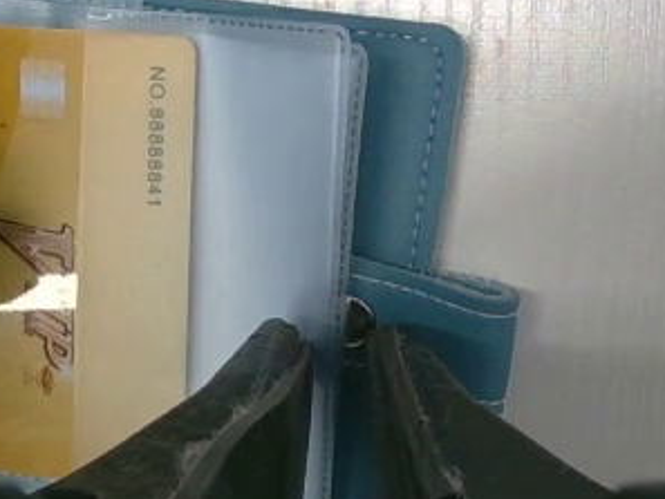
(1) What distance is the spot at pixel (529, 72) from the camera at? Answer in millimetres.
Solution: 145 millimetres
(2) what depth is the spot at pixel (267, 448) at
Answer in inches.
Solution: 3.7 inches
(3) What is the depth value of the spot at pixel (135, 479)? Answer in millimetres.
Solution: 81 millimetres
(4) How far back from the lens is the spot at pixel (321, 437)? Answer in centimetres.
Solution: 15.9 centimetres
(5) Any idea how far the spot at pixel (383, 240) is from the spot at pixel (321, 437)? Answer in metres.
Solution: 0.037 metres
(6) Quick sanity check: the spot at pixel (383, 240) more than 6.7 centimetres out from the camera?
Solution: yes
